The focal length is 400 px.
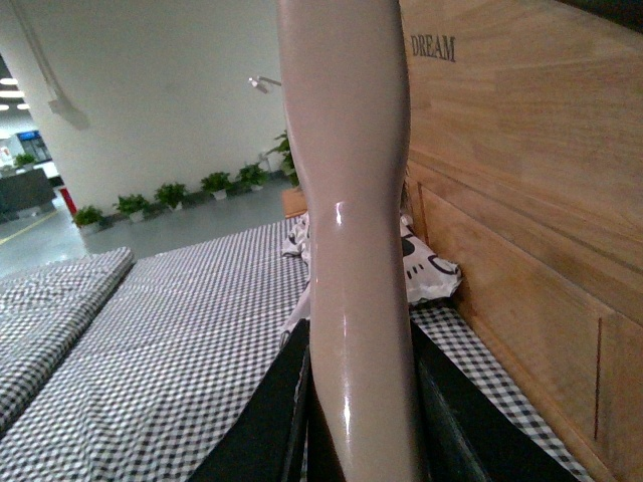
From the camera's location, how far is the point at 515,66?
483 millimetres

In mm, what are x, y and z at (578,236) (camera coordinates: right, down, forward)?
(284, -11, 438)

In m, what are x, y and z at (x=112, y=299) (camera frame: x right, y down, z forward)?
(-0.752, 0.193, 1.429)

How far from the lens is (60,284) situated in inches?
56.18

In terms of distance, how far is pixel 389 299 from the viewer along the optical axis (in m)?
0.089

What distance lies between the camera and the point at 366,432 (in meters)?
0.077

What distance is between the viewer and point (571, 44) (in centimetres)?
38.9

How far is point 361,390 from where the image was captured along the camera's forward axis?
0.263 feet

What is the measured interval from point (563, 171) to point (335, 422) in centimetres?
46.3

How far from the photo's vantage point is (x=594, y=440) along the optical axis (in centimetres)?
49.8

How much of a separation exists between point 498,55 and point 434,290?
1.593 feet

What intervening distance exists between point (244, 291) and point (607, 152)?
3.401ft

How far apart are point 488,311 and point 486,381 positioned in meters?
0.119

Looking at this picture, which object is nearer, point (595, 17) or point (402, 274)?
point (402, 274)

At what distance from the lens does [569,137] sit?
16.53 inches

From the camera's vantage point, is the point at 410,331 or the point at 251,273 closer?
the point at 410,331

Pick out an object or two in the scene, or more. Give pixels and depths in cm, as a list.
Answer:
- pale handle (353,201): 9.9 cm

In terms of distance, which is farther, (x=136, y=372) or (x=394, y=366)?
(x=136, y=372)
